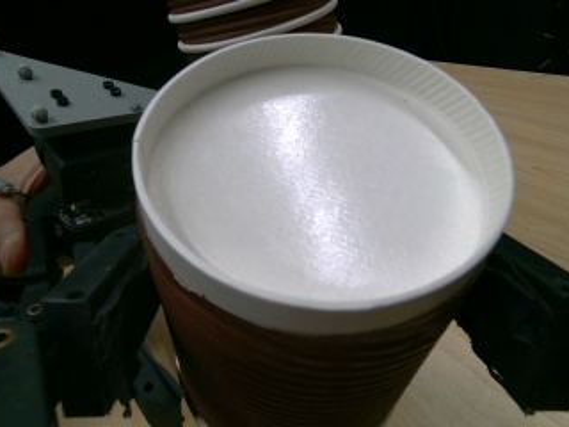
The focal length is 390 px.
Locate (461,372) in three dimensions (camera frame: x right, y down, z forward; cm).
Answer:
(9.4, 8.5, 21.0)

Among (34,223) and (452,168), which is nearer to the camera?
(452,168)

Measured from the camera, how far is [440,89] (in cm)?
8.5

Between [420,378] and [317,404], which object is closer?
[317,404]

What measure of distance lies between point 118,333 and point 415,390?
0.606 feet

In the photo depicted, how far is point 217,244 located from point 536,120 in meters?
0.425

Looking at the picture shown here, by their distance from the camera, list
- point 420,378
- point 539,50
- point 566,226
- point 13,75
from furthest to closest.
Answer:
point 539,50 > point 566,226 > point 420,378 > point 13,75

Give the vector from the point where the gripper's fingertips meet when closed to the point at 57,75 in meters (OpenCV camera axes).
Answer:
(-0.107, -0.069, 0.057)

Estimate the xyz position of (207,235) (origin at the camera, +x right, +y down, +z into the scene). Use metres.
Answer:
(-0.013, 0.004, 0.066)

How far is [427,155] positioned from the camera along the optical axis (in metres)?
0.080

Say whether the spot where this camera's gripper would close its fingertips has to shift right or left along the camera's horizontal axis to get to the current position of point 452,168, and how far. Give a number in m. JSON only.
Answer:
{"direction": "right", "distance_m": 0.030}

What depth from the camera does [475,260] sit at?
0.060 m

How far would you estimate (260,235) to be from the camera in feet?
0.220

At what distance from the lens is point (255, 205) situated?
7.1 cm

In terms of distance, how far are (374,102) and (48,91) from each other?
5.74 inches

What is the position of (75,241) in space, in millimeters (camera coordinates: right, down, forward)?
(-94, 12, 169)

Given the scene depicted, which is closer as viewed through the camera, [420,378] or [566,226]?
[420,378]

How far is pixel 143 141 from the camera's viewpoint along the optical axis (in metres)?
0.071

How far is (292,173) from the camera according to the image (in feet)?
0.248

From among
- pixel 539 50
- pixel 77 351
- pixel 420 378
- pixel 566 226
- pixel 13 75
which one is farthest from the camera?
pixel 539 50

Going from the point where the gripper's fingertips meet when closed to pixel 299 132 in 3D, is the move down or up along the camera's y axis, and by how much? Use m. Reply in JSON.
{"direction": "up", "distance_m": 0.024}

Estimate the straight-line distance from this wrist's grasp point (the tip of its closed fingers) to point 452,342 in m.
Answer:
0.159

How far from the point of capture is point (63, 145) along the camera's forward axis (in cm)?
16.3

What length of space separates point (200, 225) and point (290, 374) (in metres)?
0.029

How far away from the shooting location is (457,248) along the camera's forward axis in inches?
2.65

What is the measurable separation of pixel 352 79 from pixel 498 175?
0.040m

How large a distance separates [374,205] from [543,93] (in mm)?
461
